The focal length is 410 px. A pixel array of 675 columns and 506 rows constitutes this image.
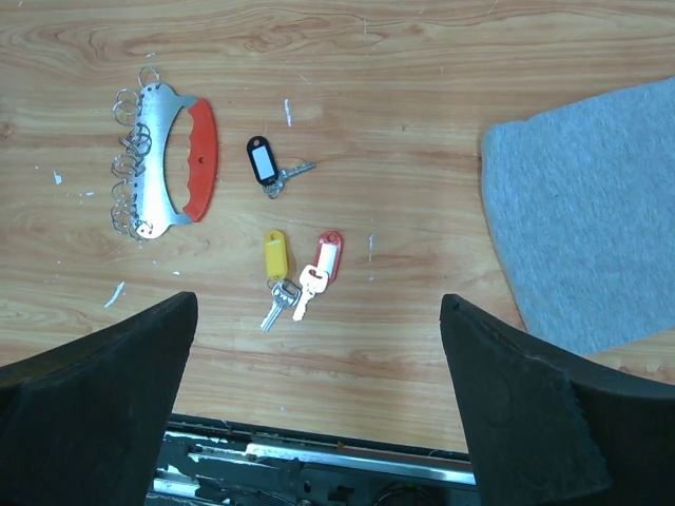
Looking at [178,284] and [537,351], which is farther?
[178,284]

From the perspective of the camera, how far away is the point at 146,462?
0.364 ft

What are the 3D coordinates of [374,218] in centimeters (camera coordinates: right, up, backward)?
(3.6, 2.8, -36.6)

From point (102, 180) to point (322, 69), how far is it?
246 mm

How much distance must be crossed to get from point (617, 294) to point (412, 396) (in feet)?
0.600

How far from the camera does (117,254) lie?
40.9 cm

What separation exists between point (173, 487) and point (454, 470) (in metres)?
0.268

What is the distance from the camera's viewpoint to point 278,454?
0.382 meters

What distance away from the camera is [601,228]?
31.5 cm

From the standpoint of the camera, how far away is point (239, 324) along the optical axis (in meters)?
0.387

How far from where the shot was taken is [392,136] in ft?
1.195

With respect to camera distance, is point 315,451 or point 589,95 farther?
point 315,451

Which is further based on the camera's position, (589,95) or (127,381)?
(589,95)

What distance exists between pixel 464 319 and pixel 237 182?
307mm

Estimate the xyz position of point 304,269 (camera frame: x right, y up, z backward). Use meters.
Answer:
(-0.027, -0.017, -0.377)

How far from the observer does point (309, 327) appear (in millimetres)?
376

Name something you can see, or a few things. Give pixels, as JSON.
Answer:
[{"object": "keyring", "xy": [169, 158]}]

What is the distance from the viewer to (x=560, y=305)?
32.0 centimetres
